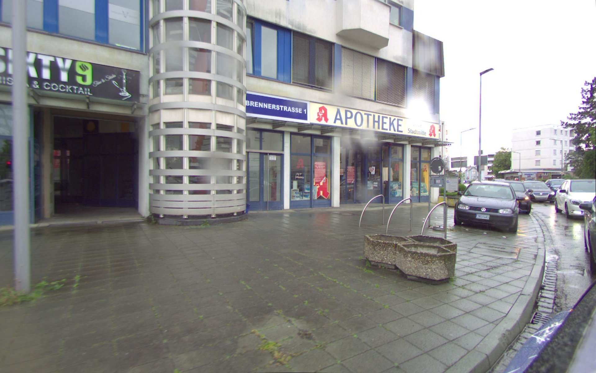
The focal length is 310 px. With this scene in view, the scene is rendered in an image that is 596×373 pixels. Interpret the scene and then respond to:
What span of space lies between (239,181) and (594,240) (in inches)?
332

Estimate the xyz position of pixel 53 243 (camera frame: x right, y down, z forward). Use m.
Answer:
(-4.69, 1.14, 6.01)

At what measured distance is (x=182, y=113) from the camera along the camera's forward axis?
824 centimetres

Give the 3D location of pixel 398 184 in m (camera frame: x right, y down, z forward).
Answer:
(5.58, 0.10, 16.54)

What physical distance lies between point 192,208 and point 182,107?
262 centimetres

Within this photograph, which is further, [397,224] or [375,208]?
[375,208]

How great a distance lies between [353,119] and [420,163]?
5716mm

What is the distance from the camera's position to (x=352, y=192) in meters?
18.4

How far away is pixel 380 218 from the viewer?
10269mm

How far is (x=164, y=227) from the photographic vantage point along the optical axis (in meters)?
7.71

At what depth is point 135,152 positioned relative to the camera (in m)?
12.0

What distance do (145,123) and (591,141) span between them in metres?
56.9

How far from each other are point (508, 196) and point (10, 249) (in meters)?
12.5

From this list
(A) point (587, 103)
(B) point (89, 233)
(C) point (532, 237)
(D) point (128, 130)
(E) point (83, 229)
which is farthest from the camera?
(A) point (587, 103)

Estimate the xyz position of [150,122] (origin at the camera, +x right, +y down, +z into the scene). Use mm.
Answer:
(-4142, -1668, 8863)

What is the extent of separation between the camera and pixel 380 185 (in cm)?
1626

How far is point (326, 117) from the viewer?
42.6 ft

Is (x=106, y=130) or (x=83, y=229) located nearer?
(x=83, y=229)

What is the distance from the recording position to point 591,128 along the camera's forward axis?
142ft

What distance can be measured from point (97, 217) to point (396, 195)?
13.1m

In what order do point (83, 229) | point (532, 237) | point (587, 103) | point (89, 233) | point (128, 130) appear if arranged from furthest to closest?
point (587, 103)
point (128, 130)
point (532, 237)
point (83, 229)
point (89, 233)

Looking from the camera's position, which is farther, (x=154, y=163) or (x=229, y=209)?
(x=154, y=163)

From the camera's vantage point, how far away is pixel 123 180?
18.0 m
